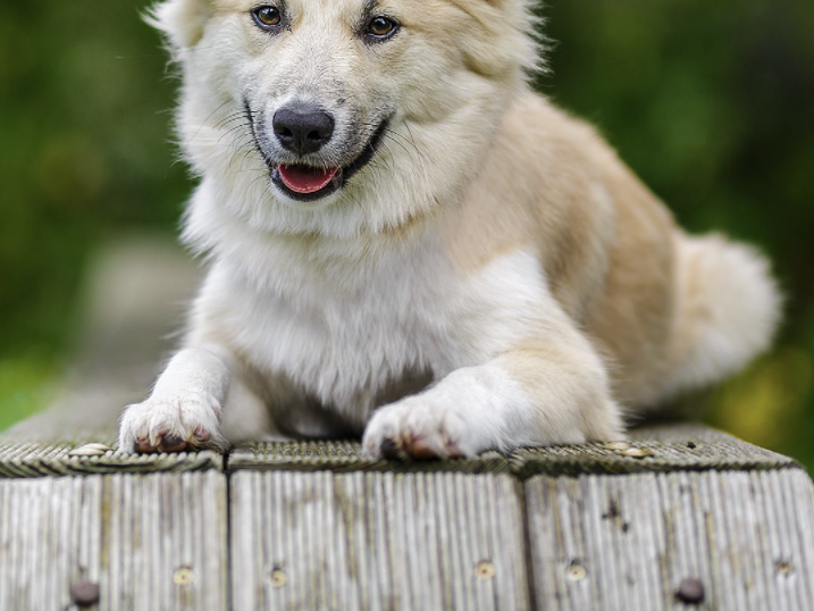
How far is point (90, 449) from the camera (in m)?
2.61
